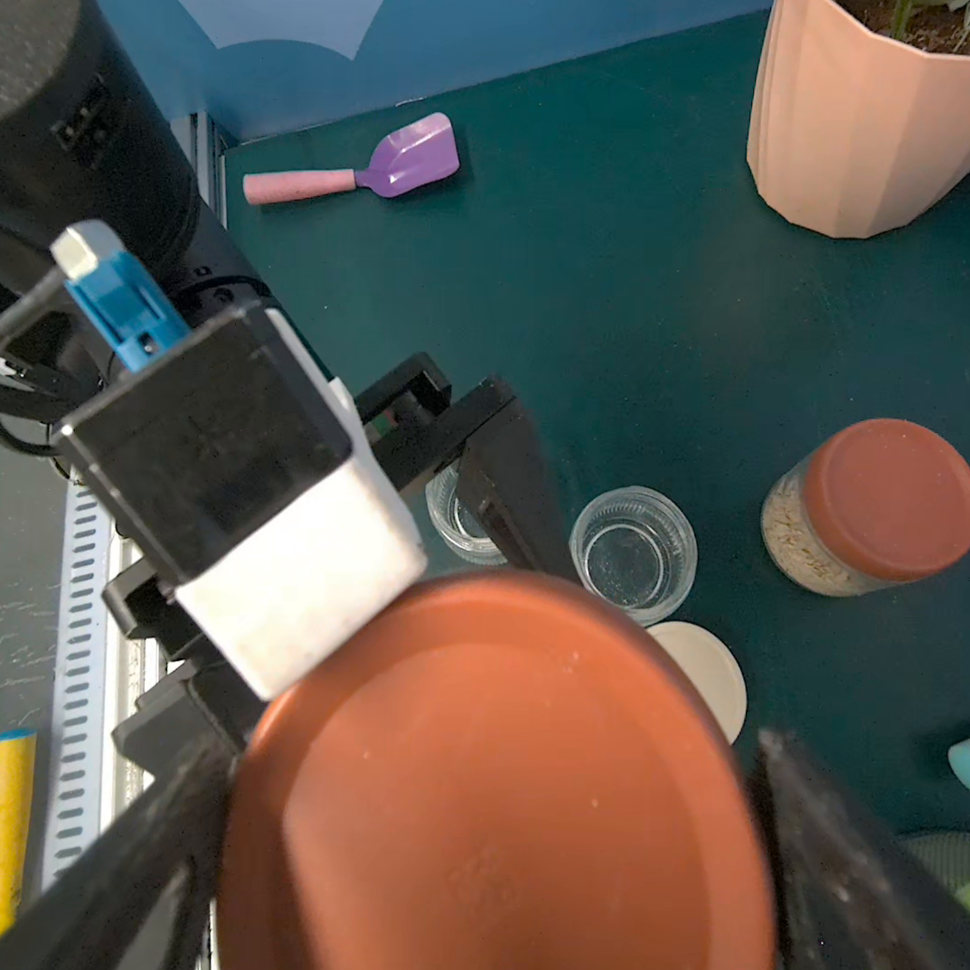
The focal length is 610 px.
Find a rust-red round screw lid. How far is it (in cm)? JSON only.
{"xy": [475, 729], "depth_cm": 8.1}
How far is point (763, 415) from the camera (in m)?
0.468
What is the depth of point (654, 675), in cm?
7.9
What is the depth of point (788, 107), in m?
0.422
